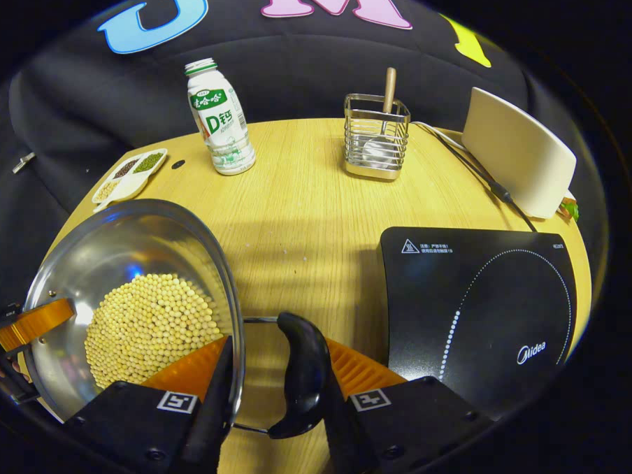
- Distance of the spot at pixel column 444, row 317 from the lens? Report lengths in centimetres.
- 12.2 centimetres.
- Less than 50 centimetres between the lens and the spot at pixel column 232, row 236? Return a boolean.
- True
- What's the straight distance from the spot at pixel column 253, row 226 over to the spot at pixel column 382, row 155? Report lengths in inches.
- 7.5 inches.
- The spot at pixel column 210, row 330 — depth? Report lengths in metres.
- 0.155 metres.
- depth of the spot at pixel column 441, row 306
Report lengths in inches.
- 5.0 inches.
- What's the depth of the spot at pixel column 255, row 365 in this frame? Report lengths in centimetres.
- 15.1 centimetres.
